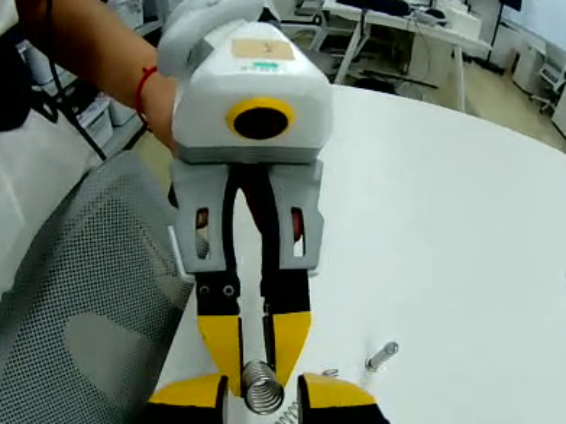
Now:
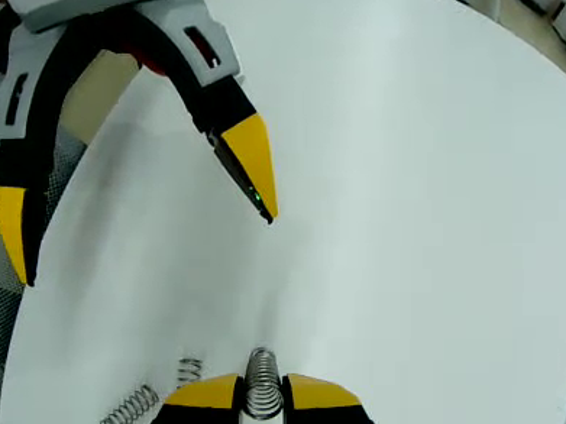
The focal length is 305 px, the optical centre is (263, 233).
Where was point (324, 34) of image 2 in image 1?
[356, 157]
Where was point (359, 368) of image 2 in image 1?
[430, 358]
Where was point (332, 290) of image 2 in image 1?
[403, 315]
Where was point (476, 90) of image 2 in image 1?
[460, 177]
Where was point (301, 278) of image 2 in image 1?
[384, 312]
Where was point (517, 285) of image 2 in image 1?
[512, 294]
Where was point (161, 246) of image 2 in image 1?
hidden
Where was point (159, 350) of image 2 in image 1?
[305, 372]
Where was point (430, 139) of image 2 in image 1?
[437, 219]
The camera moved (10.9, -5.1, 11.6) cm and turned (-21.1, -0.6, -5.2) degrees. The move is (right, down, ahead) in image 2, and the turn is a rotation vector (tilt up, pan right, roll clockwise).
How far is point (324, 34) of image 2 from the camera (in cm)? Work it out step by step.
In image 1: (356, 157)
Lens distortion: too large to triangulate
Depth ≈ 29.1 cm
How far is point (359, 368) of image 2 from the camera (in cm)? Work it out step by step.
In image 1: (430, 358)
Lens distortion: too large to triangulate
Depth ≈ 19.0 cm
